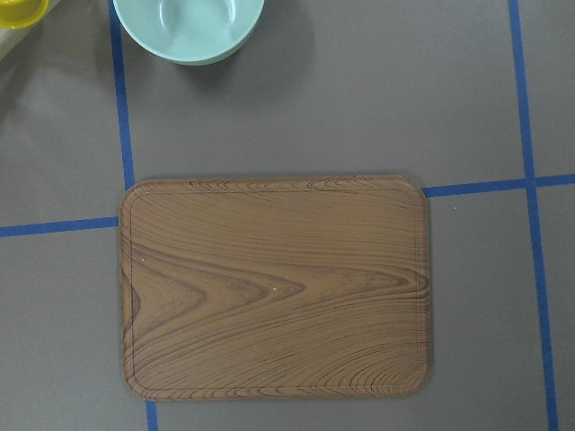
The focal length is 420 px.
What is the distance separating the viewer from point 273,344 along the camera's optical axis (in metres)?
0.41

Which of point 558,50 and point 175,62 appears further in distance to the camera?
point 558,50

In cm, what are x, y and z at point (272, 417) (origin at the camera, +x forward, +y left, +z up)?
(41.7, 1.5, -19.9)

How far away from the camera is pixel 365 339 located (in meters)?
0.41

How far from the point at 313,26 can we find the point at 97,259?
321 millimetres

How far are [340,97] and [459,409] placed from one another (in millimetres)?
334

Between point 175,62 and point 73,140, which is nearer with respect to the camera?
point 175,62

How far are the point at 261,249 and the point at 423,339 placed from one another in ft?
0.60

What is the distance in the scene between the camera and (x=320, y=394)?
0.41 meters

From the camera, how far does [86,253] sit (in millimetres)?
421

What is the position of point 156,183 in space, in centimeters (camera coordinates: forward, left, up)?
(41.5, 13.0, 3.4)

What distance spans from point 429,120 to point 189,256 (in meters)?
0.28

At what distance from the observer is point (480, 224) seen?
1.374 ft

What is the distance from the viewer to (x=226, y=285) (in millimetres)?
413

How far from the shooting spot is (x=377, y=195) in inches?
16.26

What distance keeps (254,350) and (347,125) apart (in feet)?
0.80

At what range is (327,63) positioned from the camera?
16.61 inches

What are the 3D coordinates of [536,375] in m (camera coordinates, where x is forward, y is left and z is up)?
(0.417, -0.249, -0.158)

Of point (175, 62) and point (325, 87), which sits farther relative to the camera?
point (325, 87)

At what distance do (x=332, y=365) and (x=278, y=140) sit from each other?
23.1 centimetres

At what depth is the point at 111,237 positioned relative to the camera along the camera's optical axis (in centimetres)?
42.1
